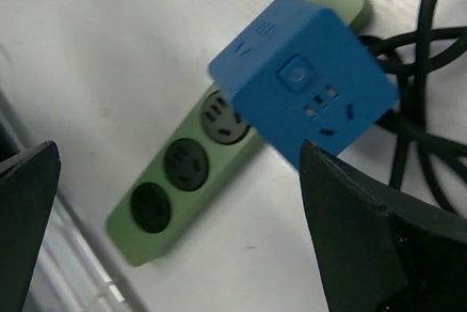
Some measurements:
If the small bright blue boxy plug near x=298, y=75 stays put, which way does the green power strip near x=212, y=142 go to reach it, right or left?
right
Up or down in the image: which way must the green power strip near x=212, y=142 move to reach the small bright blue boxy plug near x=298, y=75?
up
To reach where the green power strip near x=212, y=142 sits, must the small bright blue boxy plug near x=298, y=75 move closer to the camera or farther from the camera?
farther
